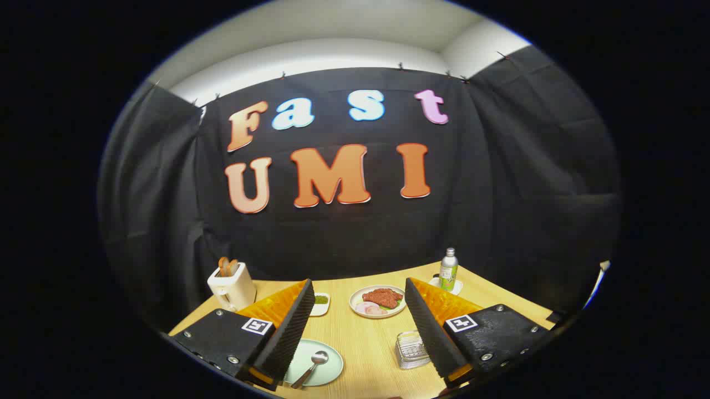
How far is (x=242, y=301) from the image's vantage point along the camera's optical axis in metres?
0.427

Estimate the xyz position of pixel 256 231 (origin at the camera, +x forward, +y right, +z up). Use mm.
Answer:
(811, -525, -145)

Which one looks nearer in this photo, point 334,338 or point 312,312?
point 334,338

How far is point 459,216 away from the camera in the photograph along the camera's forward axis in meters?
0.882

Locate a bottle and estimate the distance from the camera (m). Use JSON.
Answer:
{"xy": [448, 270], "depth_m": 0.494}

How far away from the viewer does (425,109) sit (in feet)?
2.694

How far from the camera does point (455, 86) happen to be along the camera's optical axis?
0.813m

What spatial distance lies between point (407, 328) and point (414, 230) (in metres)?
0.560

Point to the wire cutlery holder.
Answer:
[411,350]

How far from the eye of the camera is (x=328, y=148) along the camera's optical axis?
31.54 inches

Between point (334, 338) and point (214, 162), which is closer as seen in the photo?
point (334, 338)

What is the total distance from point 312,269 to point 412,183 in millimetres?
695

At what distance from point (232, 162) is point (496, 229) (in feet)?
5.095

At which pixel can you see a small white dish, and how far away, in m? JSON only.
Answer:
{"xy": [321, 303], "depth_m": 0.530}

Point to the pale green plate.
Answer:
[323,369]

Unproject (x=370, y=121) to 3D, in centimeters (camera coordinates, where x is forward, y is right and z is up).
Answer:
(80.6, 5.4, 48.4)

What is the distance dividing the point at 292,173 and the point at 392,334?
32.52 inches

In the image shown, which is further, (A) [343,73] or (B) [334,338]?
(A) [343,73]

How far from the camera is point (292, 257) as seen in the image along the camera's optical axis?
0.829m

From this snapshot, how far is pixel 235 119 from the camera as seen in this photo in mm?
750

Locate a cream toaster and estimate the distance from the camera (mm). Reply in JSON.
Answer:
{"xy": [230, 289], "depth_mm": 402}

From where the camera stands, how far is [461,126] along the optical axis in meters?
0.841
